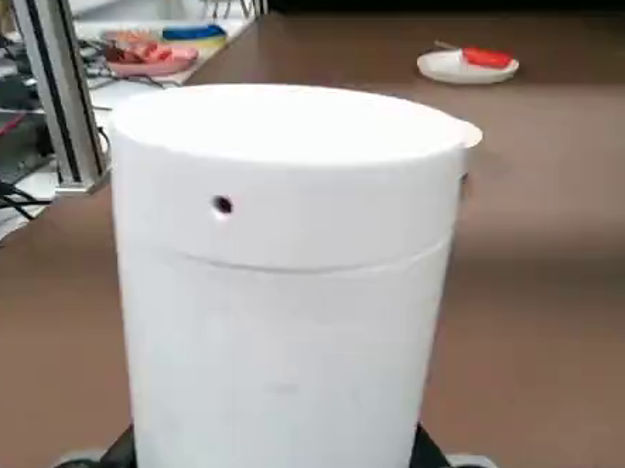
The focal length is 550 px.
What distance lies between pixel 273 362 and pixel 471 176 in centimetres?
59.9

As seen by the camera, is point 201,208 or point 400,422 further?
point 400,422

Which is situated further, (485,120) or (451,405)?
(485,120)

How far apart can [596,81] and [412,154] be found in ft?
3.383

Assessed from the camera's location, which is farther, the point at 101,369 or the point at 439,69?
the point at 439,69

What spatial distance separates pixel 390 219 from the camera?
7.5 centimetres

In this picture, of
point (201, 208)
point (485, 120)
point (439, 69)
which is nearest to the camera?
point (201, 208)

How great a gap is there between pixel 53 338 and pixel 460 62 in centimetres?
87.5

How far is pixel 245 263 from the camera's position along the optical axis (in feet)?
0.245

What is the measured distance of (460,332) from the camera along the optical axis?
1.346 feet

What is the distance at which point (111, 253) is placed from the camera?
0.523 m

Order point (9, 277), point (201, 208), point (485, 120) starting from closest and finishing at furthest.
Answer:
point (201, 208)
point (9, 277)
point (485, 120)

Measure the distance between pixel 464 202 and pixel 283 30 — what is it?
1020mm

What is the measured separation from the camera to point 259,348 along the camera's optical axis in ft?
0.265

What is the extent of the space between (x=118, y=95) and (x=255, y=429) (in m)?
1.004

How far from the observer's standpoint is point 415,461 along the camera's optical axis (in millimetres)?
116

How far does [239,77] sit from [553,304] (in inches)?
31.04

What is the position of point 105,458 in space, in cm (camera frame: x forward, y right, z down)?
(11.6, -4.4, 4.8)

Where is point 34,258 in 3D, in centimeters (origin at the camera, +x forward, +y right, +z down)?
(52.1, -26.5, 2.3)

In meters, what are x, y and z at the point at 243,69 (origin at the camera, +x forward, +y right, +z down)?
(1.106, -0.138, -0.331)

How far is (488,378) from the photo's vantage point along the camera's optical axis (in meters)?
0.370

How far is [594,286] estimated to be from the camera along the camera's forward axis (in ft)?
1.483

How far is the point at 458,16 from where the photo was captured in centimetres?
152.8
